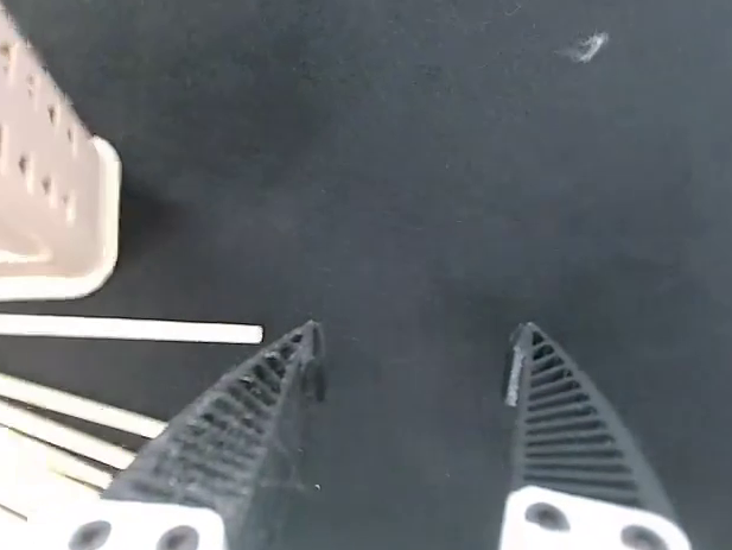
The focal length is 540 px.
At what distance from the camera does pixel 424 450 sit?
0.746ft

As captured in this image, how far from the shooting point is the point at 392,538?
21.9 centimetres

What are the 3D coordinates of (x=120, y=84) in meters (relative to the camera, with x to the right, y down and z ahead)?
(-0.115, -0.089, 0.253)

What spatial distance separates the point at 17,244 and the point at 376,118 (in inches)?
6.25

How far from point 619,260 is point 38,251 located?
0.241 metres

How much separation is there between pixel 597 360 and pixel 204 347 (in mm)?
171

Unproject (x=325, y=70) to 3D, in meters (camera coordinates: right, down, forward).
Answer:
(-0.020, -0.099, 0.261)

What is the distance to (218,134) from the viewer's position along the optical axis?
0.825 ft

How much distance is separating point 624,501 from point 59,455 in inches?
8.41

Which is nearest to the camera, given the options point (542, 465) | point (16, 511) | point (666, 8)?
point (542, 465)

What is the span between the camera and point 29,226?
17.5 cm

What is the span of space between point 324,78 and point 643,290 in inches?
7.05

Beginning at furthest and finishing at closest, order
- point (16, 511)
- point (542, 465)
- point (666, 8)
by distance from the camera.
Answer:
point (666, 8) → point (16, 511) → point (542, 465)

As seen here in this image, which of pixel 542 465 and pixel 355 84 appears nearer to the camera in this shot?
pixel 542 465

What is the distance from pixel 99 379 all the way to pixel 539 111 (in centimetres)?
23.4

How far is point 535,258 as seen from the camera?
0.248m

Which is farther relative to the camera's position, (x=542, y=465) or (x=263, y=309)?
(x=263, y=309)

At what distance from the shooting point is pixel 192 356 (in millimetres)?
229

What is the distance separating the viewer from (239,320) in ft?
0.767

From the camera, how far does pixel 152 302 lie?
0.233 metres

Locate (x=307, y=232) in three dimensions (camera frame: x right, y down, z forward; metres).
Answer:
(-0.026, -0.019, 0.244)

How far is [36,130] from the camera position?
0.170 m
